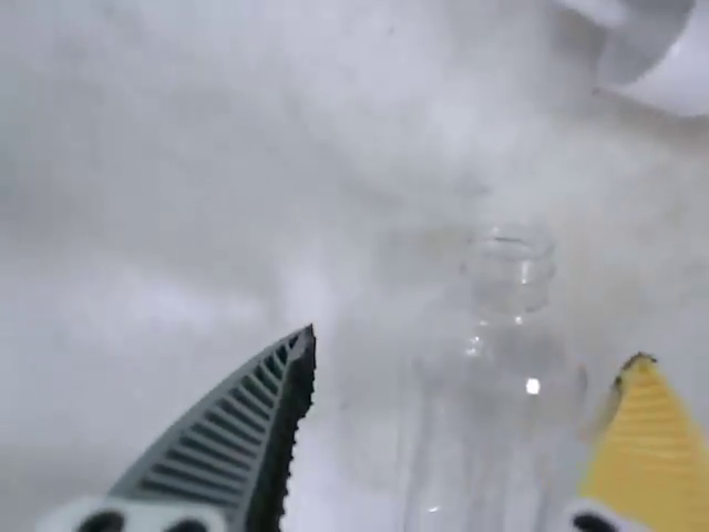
Operator: Range to the spot at pixel (10,510)? Report lengths in inches.
Robot: about 6.8 inches
Operator: Guess how far the spot at pixel (293,227) is from the lens. Report lengths in inches.
Robot: about 5.0 inches
Operator: Measure how much further back the spot at pixel (398,369) is relative to the spot at pixel (225,489). Report lengths in inches.
Robot: about 2.3 inches
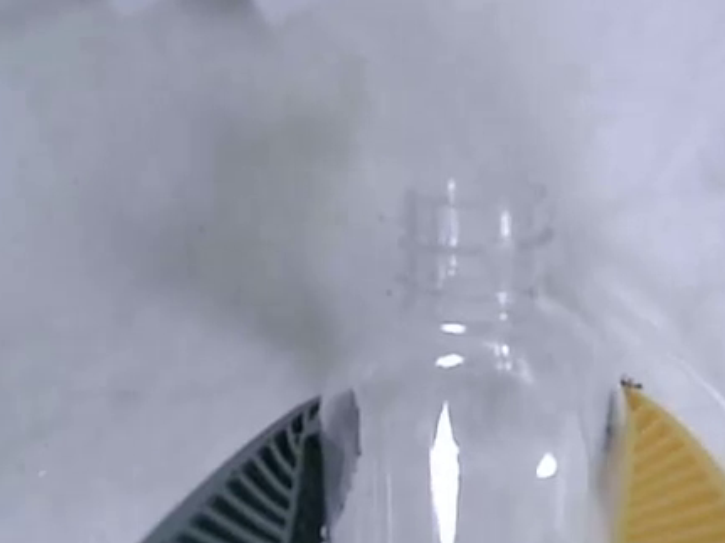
Operator: Range to the spot at pixel (169,481)? Report lengths in inches.
Robot: about 5.6 inches
Operator: Guess how far the spot at pixel (135,106) is from the lens. Report lengths in inches.
Robot: about 5.0 inches
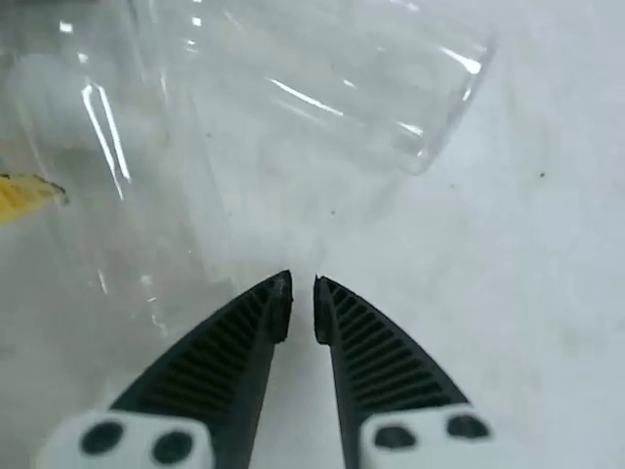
Operator: Range to the spot at pixel (557,424)? Report lengths in inches.
Robot: about 5.5 inches
Operator: Guess how far the spot at pixel (68,120) is from the lens. Report lengths in inches.
Robot: about 5.7 inches
